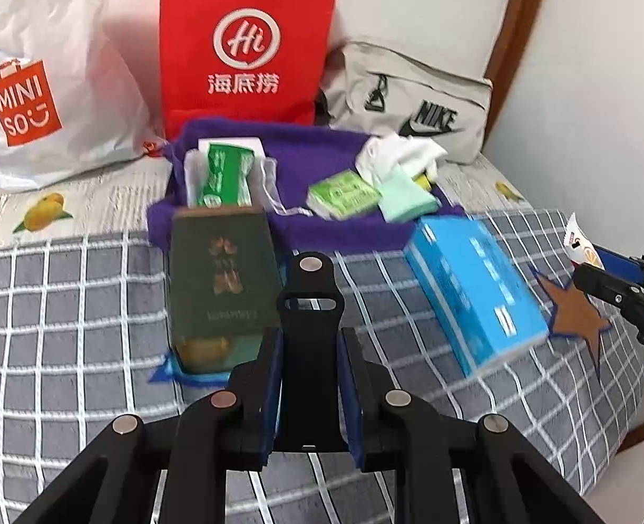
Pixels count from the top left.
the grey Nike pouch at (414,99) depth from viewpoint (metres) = 0.457
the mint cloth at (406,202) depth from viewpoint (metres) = 0.360
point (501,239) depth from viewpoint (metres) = 0.408
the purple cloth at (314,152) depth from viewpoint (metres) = 0.447
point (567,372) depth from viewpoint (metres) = 0.268
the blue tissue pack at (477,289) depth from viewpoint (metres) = 0.262
